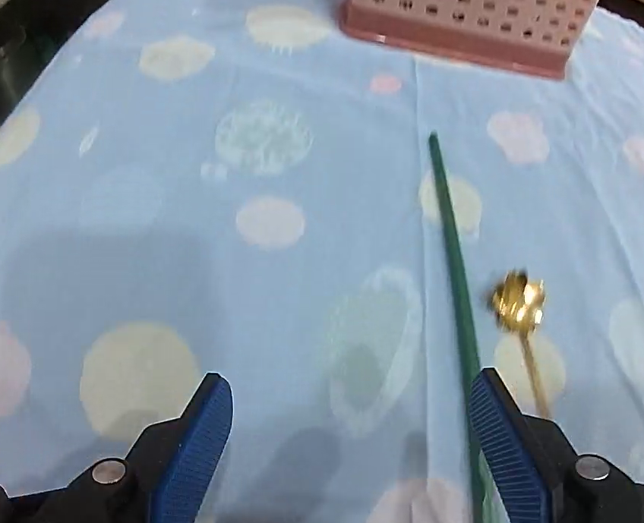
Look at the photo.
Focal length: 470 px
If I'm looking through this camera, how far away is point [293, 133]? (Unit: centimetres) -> approximately 23.7 centimetres
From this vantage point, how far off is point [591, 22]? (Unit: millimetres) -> approximately 421 millimetres
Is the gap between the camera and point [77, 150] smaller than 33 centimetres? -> yep
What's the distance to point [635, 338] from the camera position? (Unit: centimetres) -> approximately 18.9 centimetres
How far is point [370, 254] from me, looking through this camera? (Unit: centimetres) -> approximately 20.1 centimetres
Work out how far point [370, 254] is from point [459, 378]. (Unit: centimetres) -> approximately 6.5 centimetres
